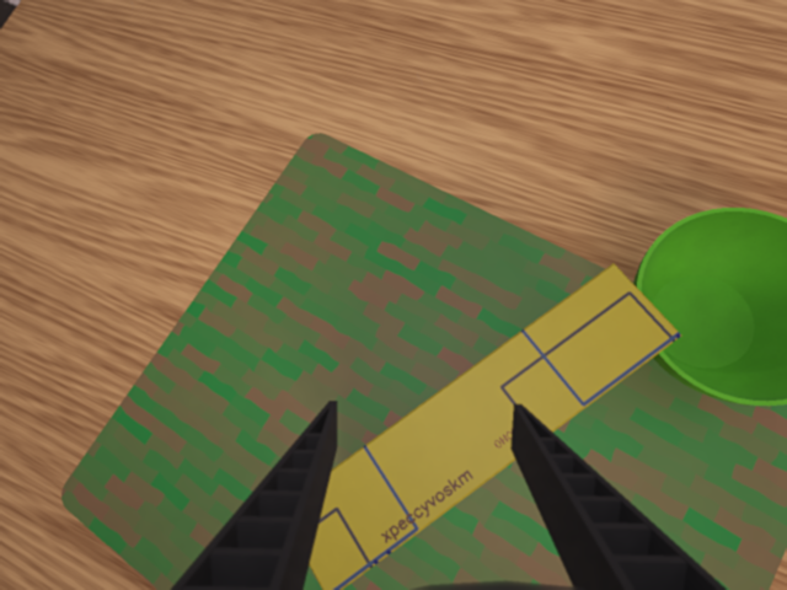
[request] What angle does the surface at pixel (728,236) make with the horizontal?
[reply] 67 degrees.
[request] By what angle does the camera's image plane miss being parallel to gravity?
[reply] 73 degrees.
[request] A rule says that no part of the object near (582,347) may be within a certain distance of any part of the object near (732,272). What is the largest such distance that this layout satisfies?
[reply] 0.015m.
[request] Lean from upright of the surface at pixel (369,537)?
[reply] 90 degrees.
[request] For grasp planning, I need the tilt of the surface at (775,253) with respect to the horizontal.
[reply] 68 degrees.
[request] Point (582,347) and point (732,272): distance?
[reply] 0.176m.
